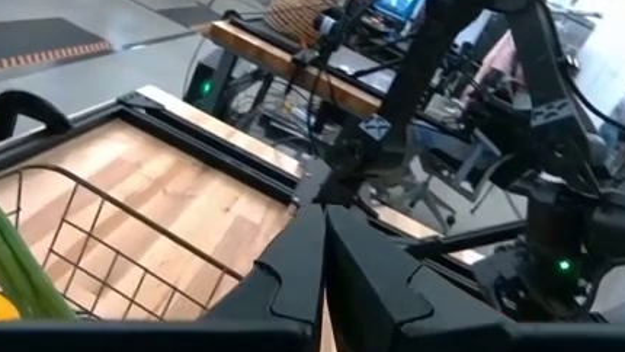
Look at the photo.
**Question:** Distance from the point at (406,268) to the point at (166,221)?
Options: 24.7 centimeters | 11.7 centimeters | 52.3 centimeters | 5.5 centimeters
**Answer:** 52.3 centimeters

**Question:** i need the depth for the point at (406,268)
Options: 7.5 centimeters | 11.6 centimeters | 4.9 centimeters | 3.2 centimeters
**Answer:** 7.5 centimeters

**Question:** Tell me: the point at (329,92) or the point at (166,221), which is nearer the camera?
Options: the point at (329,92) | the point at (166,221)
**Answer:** the point at (166,221)

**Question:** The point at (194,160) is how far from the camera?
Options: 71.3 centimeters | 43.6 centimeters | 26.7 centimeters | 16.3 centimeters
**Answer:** 71.3 centimeters

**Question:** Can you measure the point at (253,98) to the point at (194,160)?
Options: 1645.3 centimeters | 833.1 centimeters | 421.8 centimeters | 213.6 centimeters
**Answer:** 213.6 centimeters

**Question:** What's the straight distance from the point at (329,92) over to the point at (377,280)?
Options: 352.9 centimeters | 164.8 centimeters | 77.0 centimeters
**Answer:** 164.8 centimeters

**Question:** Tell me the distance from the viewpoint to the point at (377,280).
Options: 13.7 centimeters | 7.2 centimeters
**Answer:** 7.2 centimeters

